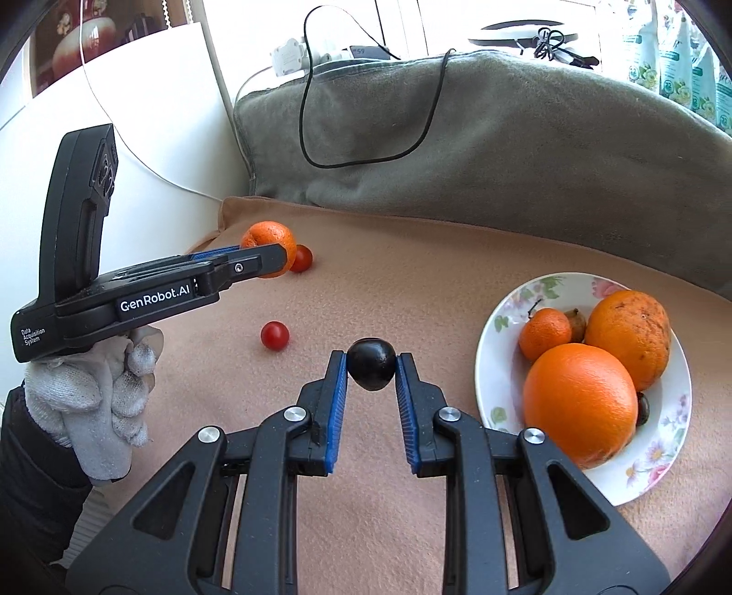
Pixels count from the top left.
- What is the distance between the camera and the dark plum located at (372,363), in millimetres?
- About 112 mm
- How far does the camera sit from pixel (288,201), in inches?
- About 16.0 in
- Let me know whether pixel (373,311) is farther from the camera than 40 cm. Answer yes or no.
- No
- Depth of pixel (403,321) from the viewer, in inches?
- About 8.9 in
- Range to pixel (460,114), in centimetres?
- About 20.7 cm
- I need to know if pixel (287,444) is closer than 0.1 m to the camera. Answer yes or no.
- Yes
